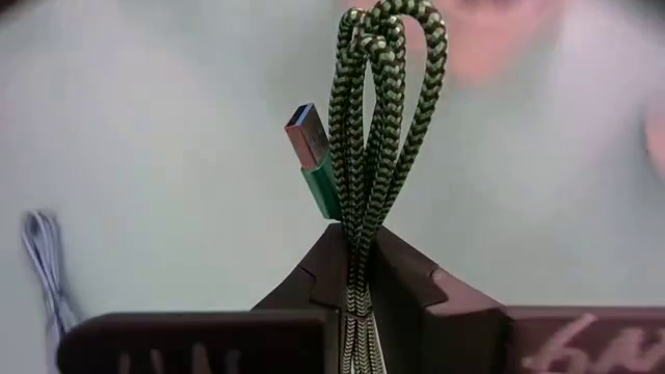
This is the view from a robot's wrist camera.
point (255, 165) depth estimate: 27.7cm
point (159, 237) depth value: 28.4cm
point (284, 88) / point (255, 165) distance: 7.3cm
